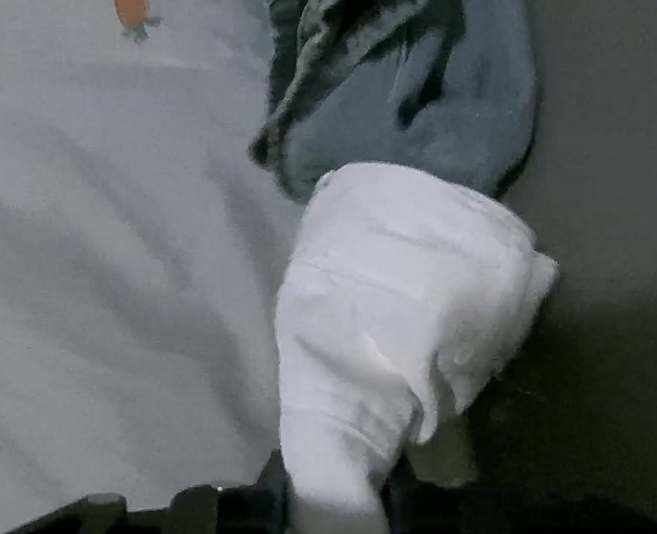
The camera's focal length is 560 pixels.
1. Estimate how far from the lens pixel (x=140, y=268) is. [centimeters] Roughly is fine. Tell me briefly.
From the viewpoint of this photo, pixel (x=140, y=268) is 45 cm away.
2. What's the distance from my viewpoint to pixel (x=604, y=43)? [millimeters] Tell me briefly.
Relative to the camera, pixel (x=604, y=43) sits at a depth of 140 mm.
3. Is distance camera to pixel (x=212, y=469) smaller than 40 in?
Yes
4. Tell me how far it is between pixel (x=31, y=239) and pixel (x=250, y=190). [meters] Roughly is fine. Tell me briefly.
Measured in 3D, the distance from pixel (x=31, y=239) to pixel (x=250, y=190) is 0.20 m.
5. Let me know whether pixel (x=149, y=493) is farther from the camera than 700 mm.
No
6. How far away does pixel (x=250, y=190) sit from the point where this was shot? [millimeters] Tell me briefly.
Pixel (x=250, y=190) has a depth from the camera of 478 mm.
